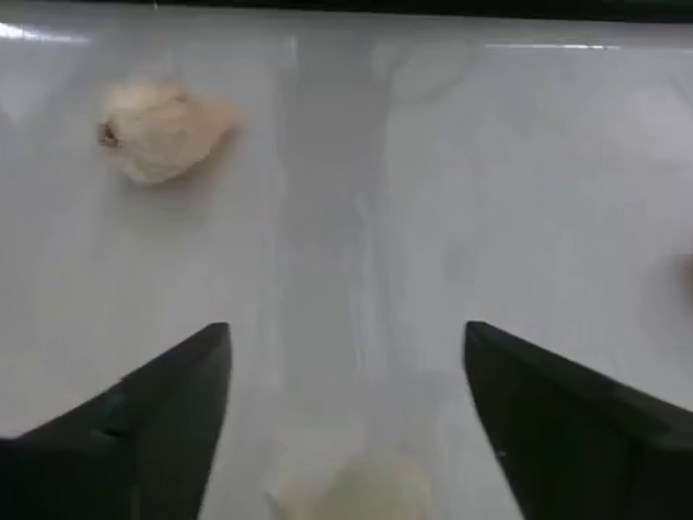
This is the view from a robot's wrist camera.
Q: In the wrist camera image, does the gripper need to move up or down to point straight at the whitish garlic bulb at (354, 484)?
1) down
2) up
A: 1
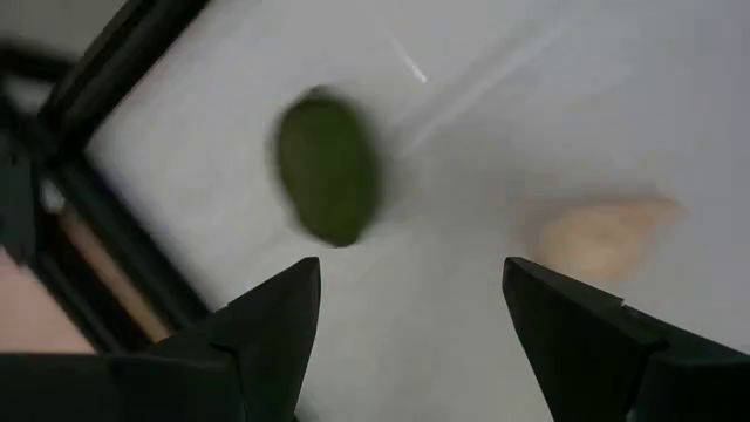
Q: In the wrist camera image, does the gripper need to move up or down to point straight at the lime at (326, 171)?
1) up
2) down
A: 1
